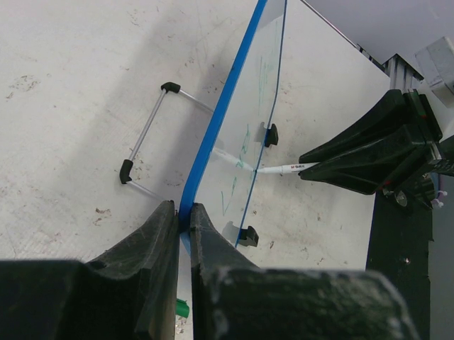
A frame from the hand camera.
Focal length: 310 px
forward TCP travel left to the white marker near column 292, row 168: 152mm.
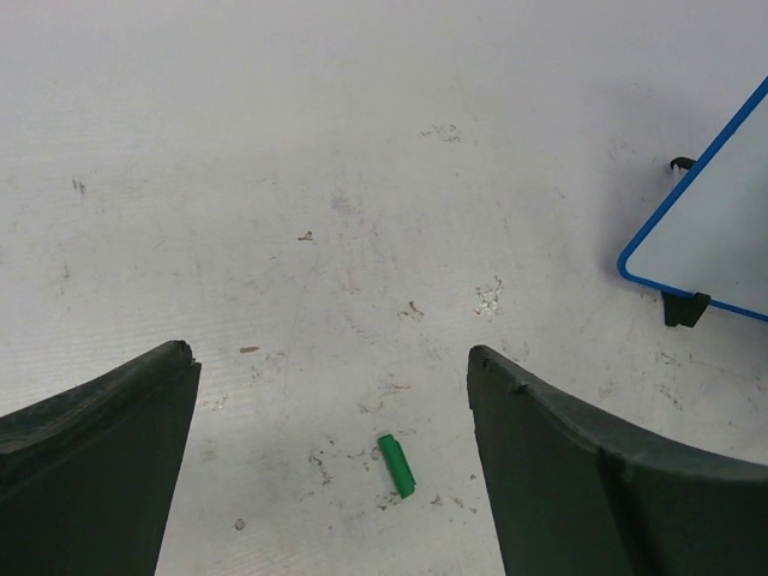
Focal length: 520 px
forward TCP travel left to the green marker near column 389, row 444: 64mm.
